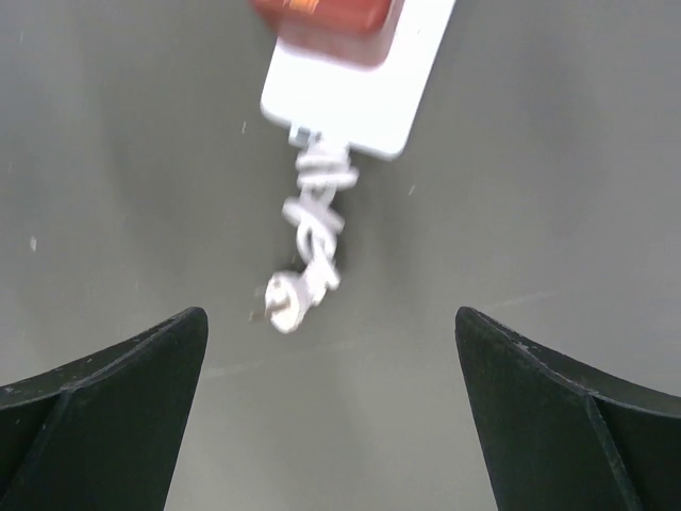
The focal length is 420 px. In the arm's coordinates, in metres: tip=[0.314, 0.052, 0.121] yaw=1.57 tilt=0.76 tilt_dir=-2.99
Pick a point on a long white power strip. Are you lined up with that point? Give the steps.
Long white power strip: at (338, 106)
Going straight down, the gripper lands at: (357, 270)
Offset right in the image ~ -0.007 m
Offset up in the image ~ 0.089 m
Image right, in the arm's axes = (cos(yaw), sin(yaw)) = (cos(1.57), sin(1.57)) = (0.001, 1.000)
Image up, in the arm's axes = (-sin(yaw), cos(yaw)) = (-1.000, 0.001)
Move = offset right * image right + offset up * image up = -0.007 * (0.001, 1.000) + 0.089 * (-1.000, 0.001) = (-0.089, -0.007) m
Goal = tip + move = (0.314, 0.052) + (-0.089, -0.007) = (0.225, 0.045) m
Length of the move = sqrt((-0.089)**2 + (-0.007)**2) = 0.089 m
Lined up (within 0.02 m)? 0.089 >= 0.02, so no
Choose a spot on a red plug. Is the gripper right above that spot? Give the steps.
Red plug: at (353, 31)
Going straight down, the gripper lands at: (357, 270)
Offset right in the image ~ 0.006 m
Offset up in the image ~ 0.103 m
Image right, in the arm's axes = (cos(yaw), sin(yaw)) = (cos(1.57), sin(1.57)) = (0.001, 1.000)
Image up, in the arm's axes = (-sin(yaw), cos(yaw)) = (-1.000, 0.001)
Move = offset right * image right + offset up * image up = 0.006 * (0.001, 1.000) + 0.103 * (-1.000, 0.001) = (-0.103, 0.006) m
Goal = tip + move = (0.314, 0.052) + (-0.103, 0.006) = (0.211, 0.058) m
Length of the move = sqrt((-0.103)**2 + 0.006**2) = 0.103 m
Lined up (within 0.02 m)? 0.103 >= 0.02, so no
